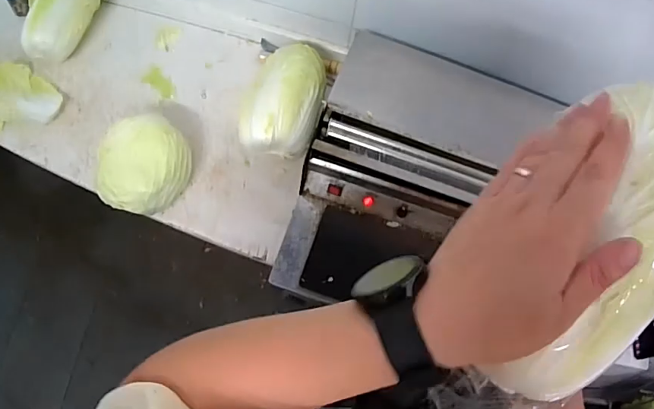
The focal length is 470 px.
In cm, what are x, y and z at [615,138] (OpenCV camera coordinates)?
(16.5, -3.7, 23.0)

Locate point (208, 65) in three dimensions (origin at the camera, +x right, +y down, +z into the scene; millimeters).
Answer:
(-250, -280, 911)

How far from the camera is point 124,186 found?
2.399ft

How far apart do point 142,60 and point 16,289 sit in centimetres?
117.3

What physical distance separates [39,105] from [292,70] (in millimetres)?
574

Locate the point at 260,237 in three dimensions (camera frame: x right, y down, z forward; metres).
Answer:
(-0.115, 0.057, 0.795)

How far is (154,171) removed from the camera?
2.380 ft

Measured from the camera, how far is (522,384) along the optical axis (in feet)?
0.880

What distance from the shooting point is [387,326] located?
242mm

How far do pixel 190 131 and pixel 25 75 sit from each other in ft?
1.545

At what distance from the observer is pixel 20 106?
0.854 meters

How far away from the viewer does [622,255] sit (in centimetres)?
20.3

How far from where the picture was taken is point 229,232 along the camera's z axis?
2.599 ft

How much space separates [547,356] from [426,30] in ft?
2.195

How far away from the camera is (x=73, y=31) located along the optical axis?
87.3 cm

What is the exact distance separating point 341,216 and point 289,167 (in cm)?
17.1

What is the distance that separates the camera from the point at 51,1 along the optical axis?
0.806 metres
